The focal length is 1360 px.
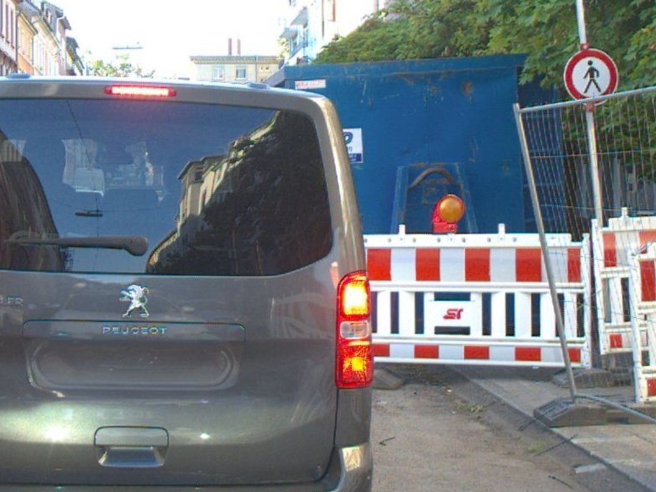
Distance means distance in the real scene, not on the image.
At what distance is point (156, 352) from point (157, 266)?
29 centimetres

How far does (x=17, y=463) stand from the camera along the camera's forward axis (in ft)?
15.1

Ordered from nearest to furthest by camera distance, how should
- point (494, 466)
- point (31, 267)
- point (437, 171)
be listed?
point (31, 267), point (494, 466), point (437, 171)

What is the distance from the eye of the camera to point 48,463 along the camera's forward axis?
15.1 ft

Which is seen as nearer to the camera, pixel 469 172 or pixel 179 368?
pixel 179 368

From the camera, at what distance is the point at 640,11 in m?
10.8

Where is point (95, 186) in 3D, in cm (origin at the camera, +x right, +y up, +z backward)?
(-82, 20, -476)

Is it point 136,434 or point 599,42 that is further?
point 599,42

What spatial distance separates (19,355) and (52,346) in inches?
4.7

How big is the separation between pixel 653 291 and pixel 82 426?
5216 millimetres

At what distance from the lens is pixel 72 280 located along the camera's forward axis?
4581 mm

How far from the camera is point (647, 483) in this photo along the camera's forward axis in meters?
7.19

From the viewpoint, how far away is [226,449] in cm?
480

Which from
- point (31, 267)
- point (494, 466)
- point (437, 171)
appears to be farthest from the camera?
point (437, 171)

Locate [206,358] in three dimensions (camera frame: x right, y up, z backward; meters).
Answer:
(-0.43, -0.38, -4.81)

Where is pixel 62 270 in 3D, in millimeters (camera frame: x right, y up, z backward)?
(-921, -83, -4696)

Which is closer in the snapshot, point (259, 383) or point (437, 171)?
point (259, 383)

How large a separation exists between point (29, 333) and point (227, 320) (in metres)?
0.69

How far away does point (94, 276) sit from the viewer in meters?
4.70

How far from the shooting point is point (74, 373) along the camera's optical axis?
186 inches

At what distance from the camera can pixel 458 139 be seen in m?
12.5

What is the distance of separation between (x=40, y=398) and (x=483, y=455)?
4022 millimetres

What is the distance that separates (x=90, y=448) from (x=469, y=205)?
8.08m
